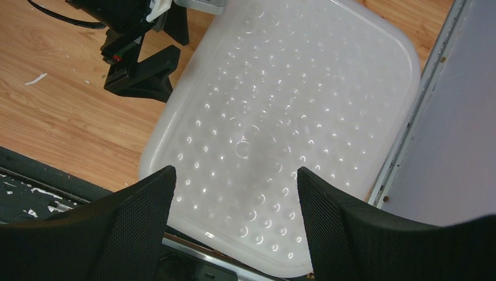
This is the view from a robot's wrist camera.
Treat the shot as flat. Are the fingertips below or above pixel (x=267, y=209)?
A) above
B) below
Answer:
A) above
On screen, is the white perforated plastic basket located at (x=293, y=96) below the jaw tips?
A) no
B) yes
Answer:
A) no
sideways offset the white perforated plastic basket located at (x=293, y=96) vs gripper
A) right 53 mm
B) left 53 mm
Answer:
A) right 53 mm
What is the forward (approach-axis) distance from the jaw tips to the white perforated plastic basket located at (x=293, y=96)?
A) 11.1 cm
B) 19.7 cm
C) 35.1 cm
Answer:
A) 11.1 cm
